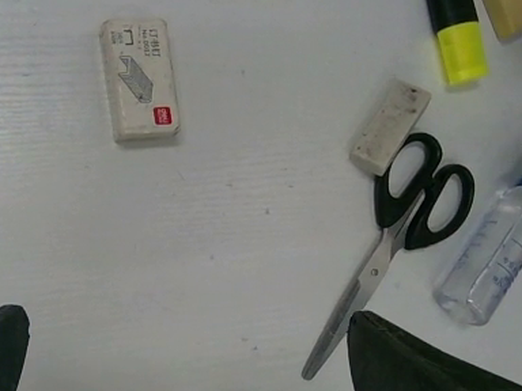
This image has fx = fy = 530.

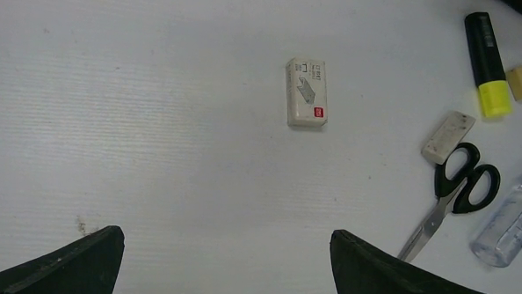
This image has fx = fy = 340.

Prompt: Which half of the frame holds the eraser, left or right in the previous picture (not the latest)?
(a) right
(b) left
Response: (b)

